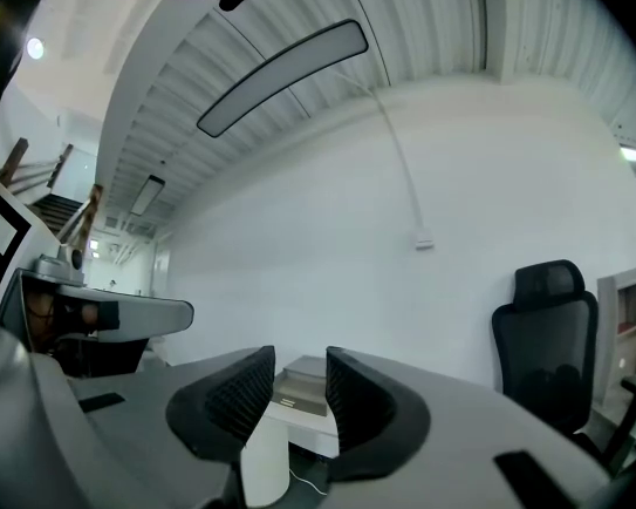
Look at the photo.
Input: Determine whether point (189, 278) or point (363, 101) is closer to the camera. Use a full sentence.
Output: Looking at point (189, 278) and point (363, 101), what sits nearer the lens is point (363, 101).
Input: From this vantage point, how far off is point (432, 358)? Use a full sentence.
Output: The photo places point (432, 358) at a depth of 664 millimeters.
Input: Need to know if point (348, 117) is further from the camera than point (361, 235).
Output: yes
Input: Could you check if point (295, 185) is closer to the camera than 600 millimeters?
Output: no
